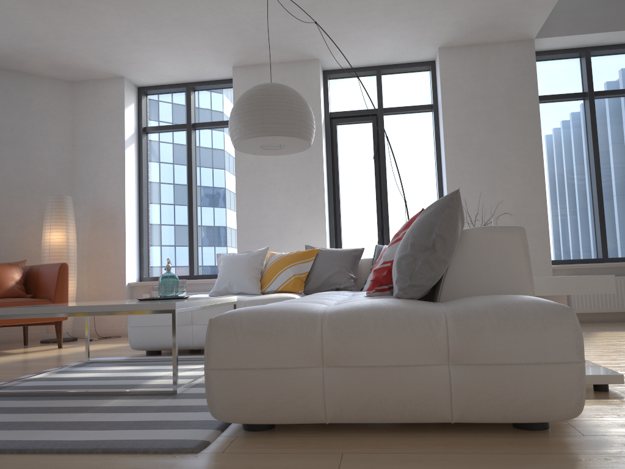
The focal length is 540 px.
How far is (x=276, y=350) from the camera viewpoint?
1820 mm

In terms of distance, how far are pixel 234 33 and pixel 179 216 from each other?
2.33 m

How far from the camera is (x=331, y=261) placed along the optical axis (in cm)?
469

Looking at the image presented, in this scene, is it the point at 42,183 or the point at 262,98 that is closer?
the point at 262,98

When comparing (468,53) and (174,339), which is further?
(468,53)

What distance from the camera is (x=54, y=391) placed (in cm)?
266

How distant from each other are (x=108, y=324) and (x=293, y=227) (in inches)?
93.3

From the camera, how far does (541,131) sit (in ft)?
20.0

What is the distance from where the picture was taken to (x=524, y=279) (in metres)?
2.23

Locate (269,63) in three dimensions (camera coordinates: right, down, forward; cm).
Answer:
(-49, -193, 612)

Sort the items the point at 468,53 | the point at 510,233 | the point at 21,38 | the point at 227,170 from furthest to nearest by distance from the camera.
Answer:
the point at 227,170
the point at 468,53
the point at 21,38
the point at 510,233

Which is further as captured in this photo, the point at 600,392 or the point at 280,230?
the point at 280,230

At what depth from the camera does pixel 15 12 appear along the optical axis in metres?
4.80

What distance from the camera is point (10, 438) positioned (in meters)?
1.89

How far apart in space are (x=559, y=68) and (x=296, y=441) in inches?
229

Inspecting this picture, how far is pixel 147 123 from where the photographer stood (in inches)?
266

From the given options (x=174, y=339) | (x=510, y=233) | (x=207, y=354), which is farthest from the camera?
(x=174, y=339)

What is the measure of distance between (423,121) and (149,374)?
14.4ft

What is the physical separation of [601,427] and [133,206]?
18.4 feet

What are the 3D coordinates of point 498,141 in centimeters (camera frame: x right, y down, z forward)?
(197, -97, 571)

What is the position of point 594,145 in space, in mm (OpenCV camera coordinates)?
(3071, -968, 5902)

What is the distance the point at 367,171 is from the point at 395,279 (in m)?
4.29

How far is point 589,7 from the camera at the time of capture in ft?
18.7
